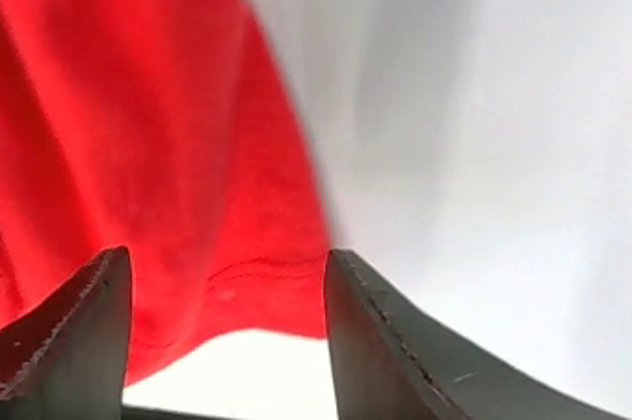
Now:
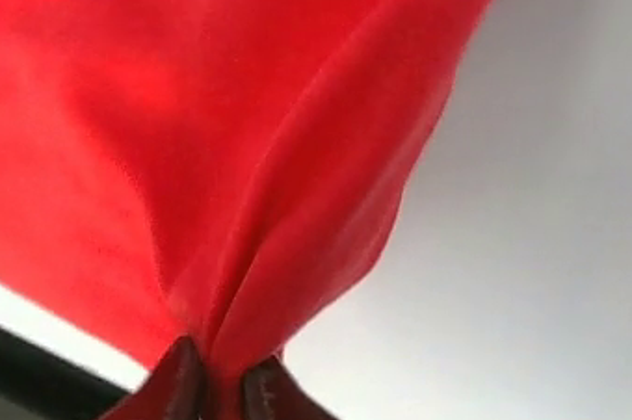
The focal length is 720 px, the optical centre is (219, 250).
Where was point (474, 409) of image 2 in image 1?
[254, 364]
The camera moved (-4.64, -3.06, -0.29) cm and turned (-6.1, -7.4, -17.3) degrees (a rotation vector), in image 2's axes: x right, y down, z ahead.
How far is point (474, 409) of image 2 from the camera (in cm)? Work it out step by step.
Same point in image 1: (254, 364)
Lens distortion: small
Corrected for the turn = (254, 364) rotated by (6.1, 7.4, 17.3) degrees = (322, 308)
Shift in x = 322 - 474 = -152 px
Pixels from centre = 322 - 219 = 103 px
Depth = (focal length × move right - pixels from centre × move ahead) / shift = (720 × (-4.64) - 103 × (-0.29)) / (-152) = (-3340.8 - (-29.87)) / (-152) = -3310.93 / (-152) = 21.8 cm
